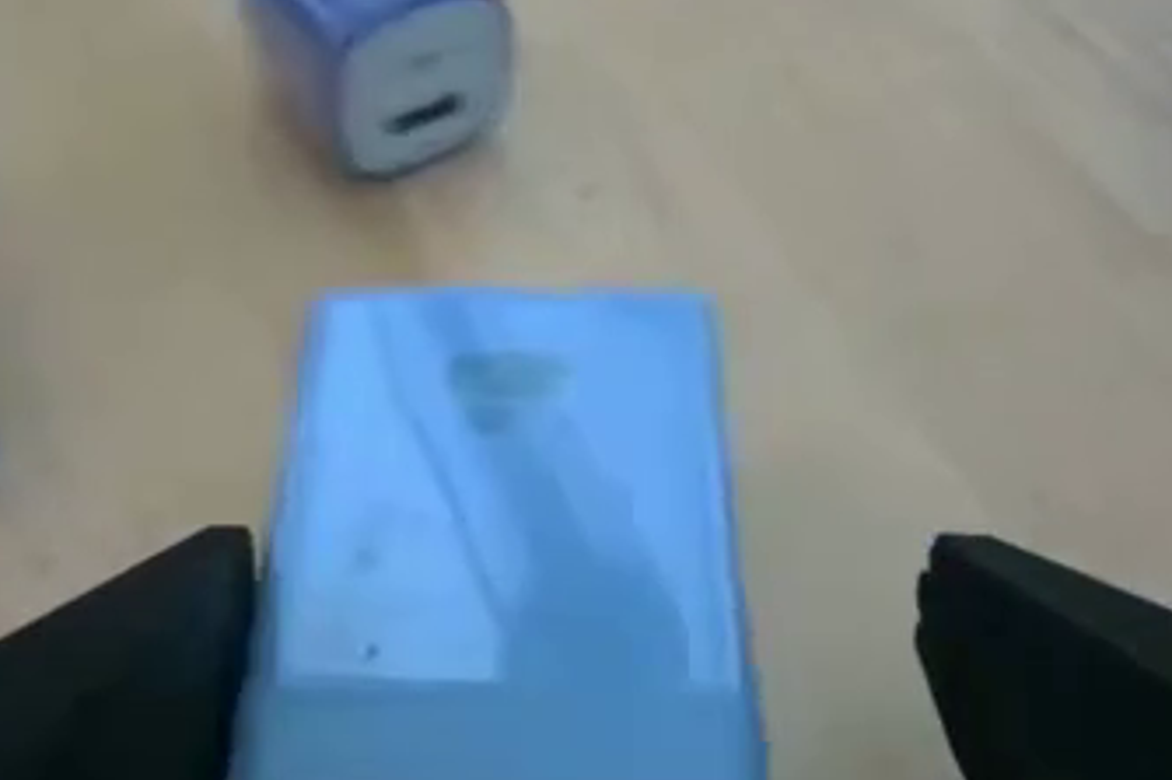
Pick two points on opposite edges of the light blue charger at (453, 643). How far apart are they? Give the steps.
Physical span ≈ 4.2 cm
Endpoints: (253, 643), (746, 643)
Span in pixels = 746 − 253 = 493 px
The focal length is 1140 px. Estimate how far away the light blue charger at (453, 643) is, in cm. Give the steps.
Distance = focal length × physical span ÷ span in pixels = 1140 × 4.2 ÷ 493 = 9.7 cm
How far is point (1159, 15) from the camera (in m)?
0.19
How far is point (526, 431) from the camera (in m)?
0.11
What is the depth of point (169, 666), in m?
0.09
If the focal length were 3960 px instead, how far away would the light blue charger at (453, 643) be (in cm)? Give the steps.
Distance = focal length × physical span ÷ span in pixels = 3960 × 4.2 ÷ 493 = 33.7 cm
